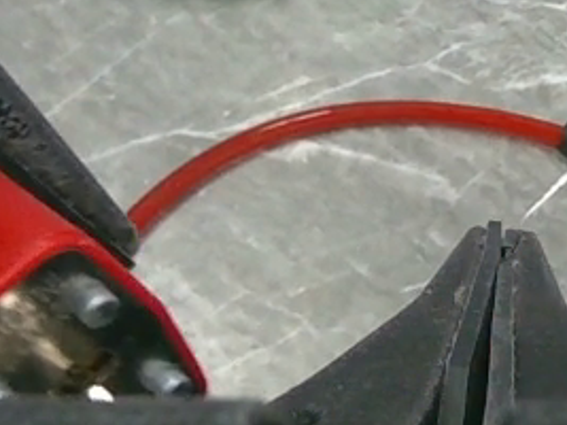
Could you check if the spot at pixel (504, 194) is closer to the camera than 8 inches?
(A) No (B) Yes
A
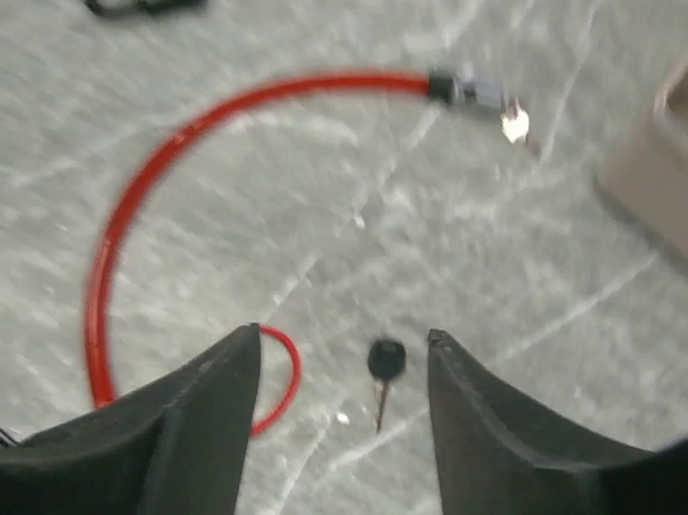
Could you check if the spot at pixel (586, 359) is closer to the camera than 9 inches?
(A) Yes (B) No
B
